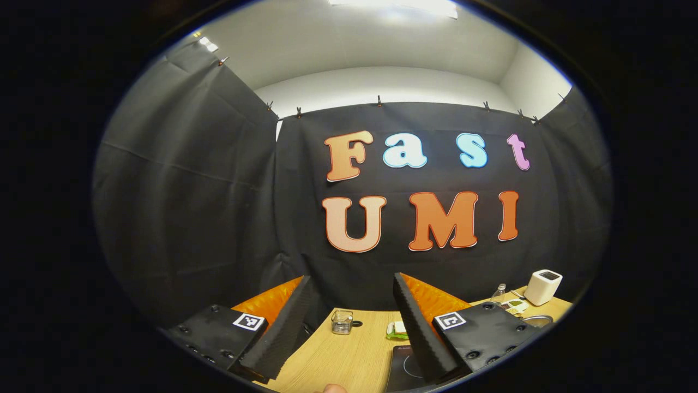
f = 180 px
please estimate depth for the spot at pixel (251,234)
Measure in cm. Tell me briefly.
From where the picture was taken, the spot at pixel (251,234) is about 67.5 centimetres away.

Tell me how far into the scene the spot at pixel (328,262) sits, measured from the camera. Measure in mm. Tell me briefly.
The distance from the camera to the spot at pixel (328,262) is 838 millimetres.

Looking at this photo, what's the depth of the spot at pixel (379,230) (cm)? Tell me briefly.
The z-distance from the camera to the spot at pixel (379,230) is 79.3 centimetres.

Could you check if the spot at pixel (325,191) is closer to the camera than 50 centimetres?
No

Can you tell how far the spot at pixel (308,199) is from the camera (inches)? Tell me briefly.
From where the picture was taken, the spot at pixel (308,199) is about 36.0 inches away.

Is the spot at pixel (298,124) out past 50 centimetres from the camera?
Yes

